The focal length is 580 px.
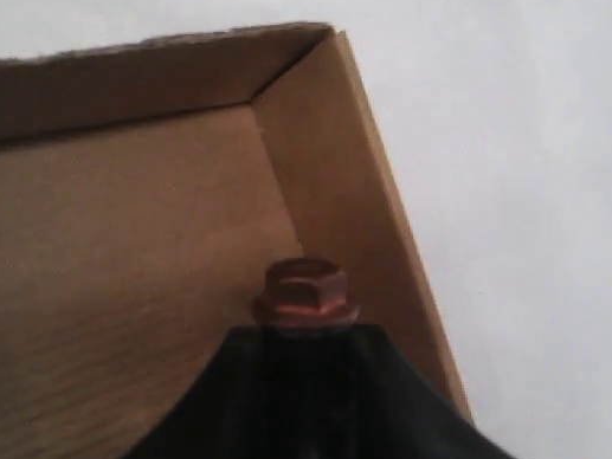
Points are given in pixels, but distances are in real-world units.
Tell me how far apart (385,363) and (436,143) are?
0.531ft

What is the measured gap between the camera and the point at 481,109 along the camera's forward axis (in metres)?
0.26

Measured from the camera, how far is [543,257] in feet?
0.86

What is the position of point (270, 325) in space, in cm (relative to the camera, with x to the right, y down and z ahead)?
(-0.6, 1.7, 10.5)

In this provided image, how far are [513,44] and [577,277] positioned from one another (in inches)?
4.39

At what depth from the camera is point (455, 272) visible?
238mm

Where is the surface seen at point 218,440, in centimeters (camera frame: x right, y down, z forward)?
(-1.1, 2.7, 7.7)

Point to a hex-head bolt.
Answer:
(302, 298)

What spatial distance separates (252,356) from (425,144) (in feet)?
0.53

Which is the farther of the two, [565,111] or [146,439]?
[565,111]

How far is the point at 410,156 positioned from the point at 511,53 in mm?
83

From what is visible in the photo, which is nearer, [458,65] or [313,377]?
[313,377]

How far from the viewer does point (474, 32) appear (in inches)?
10.22

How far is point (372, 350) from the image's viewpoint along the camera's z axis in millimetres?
102

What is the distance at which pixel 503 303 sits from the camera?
0.812ft

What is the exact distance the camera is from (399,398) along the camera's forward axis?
0.09 metres

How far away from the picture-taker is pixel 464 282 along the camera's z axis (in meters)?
0.24

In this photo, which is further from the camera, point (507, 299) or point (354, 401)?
point (507, 299)

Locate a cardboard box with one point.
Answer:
[368, 217]
